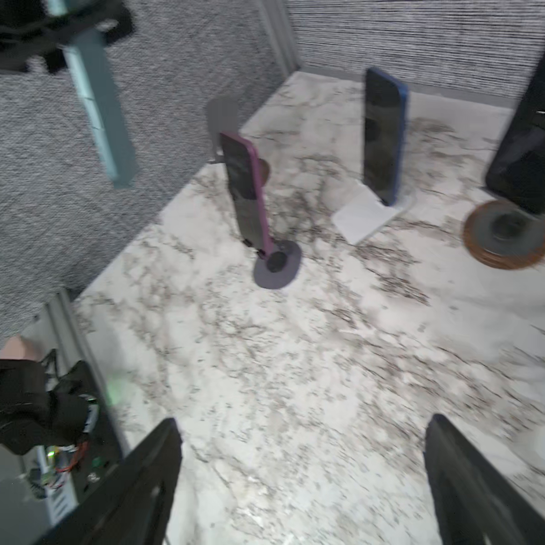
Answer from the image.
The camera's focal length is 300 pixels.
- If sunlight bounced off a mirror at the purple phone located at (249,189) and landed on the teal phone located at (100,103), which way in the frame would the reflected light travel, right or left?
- Left.
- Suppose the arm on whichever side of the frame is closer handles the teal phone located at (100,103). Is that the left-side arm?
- Yes.
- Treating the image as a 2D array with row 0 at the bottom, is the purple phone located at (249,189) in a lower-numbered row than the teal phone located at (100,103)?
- Yes.
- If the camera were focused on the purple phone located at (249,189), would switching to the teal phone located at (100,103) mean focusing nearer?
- Yes.
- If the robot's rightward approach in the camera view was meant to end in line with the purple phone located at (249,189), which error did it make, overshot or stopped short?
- Overshot.
